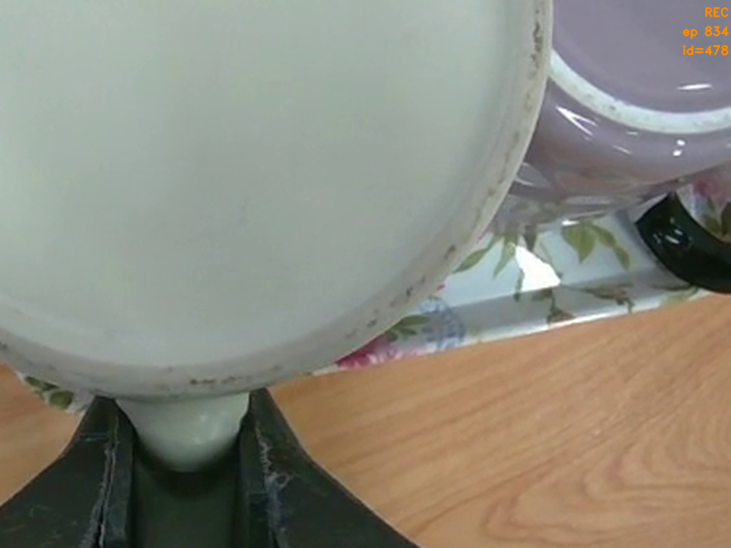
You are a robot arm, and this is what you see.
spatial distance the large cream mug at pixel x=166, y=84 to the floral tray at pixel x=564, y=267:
7.0 inches.
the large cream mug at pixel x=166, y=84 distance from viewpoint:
4.1 inches.
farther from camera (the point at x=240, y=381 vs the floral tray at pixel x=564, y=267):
The floral tray at pixel x=564, y=267.
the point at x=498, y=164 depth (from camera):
4.4 inches.
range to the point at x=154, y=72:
4.1 inches.
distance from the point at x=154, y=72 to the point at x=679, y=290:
7.3 inches.
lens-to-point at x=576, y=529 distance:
10.2 inches.
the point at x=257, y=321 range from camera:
4.2 inches.
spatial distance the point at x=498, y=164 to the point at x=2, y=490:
7.3 inches.
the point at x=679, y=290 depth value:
9.9 inches.
